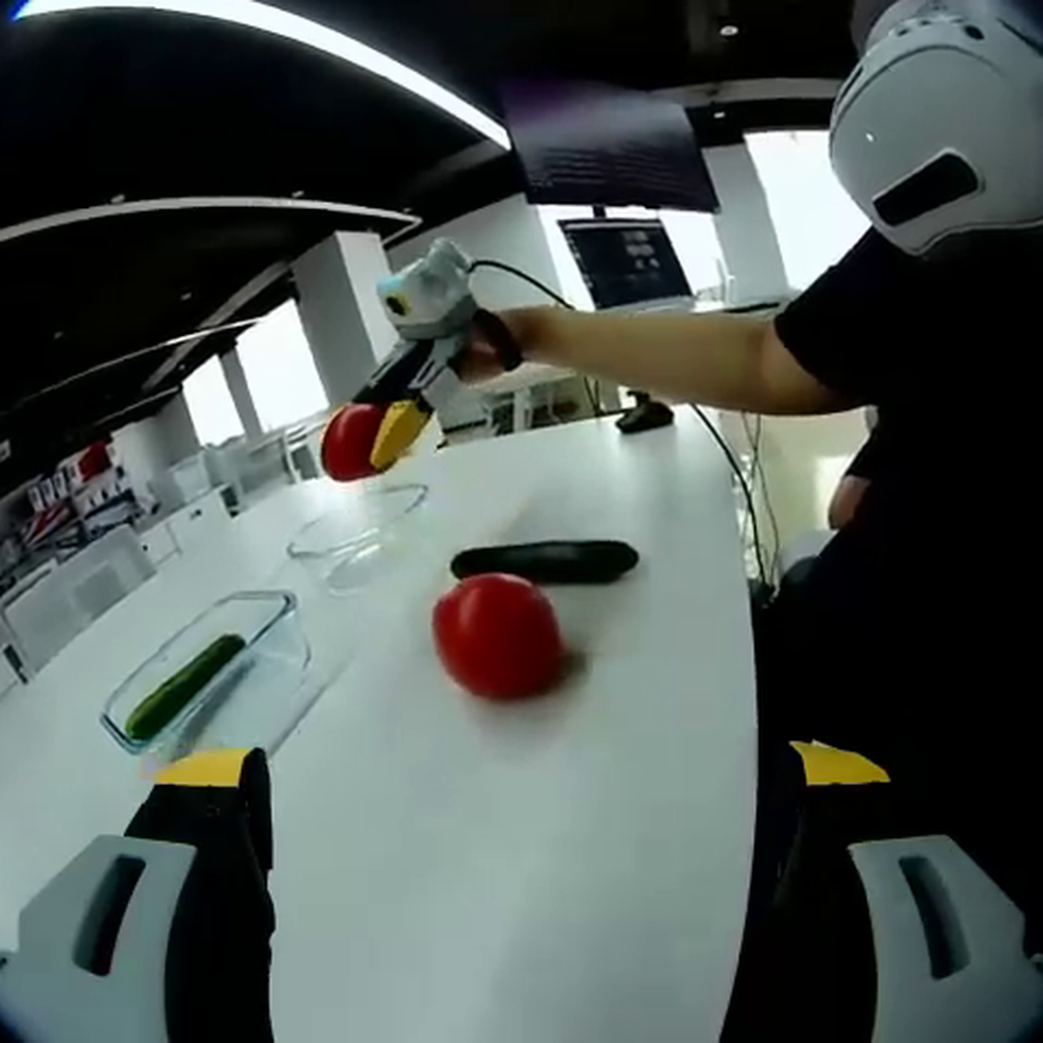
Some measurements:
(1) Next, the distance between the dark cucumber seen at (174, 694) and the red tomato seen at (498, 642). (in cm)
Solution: Roughly 28.1 centimetres in a straight line.
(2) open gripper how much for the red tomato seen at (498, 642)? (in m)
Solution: Looks like 0.069 metres.
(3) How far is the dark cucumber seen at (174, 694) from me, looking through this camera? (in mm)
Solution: 274 millimetres or so.
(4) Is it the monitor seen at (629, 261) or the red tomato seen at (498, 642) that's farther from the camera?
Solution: The more distant is the monitor.
